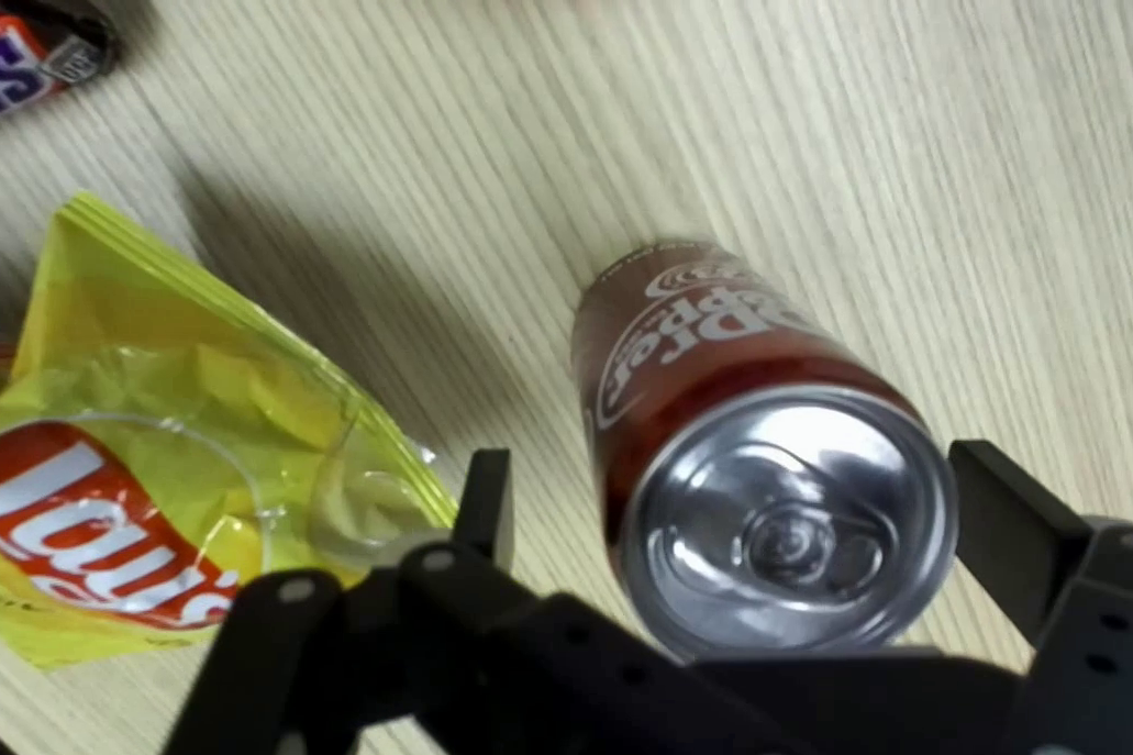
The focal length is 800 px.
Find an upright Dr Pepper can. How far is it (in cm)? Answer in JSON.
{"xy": [764, 440], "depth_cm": 12.2}
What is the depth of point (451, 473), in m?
0.23
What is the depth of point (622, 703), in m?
0.08
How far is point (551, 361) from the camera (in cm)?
22.1
